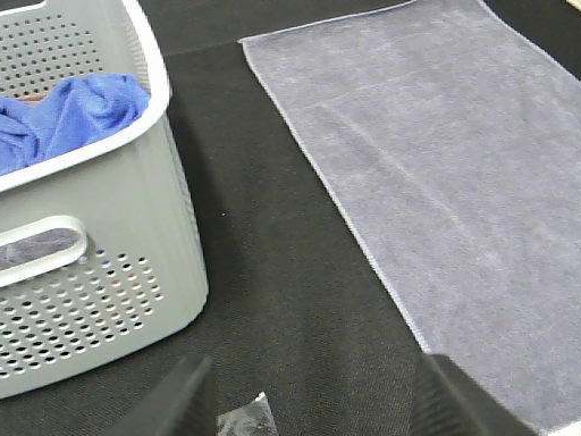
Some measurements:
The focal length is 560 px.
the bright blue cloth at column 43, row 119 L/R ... left
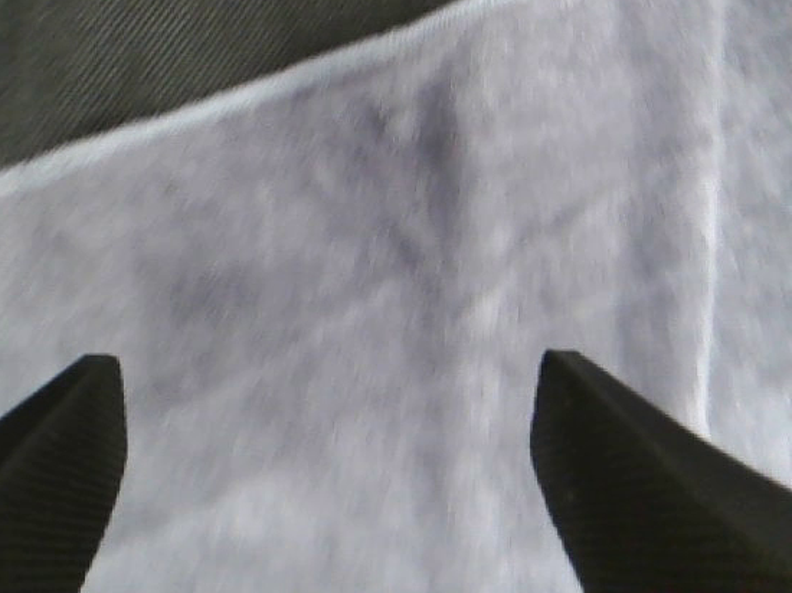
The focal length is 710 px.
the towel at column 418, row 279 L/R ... right
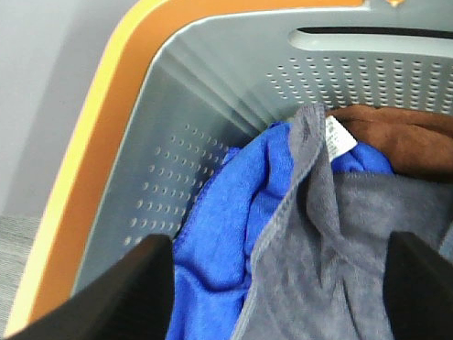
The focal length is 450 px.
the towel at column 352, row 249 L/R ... right
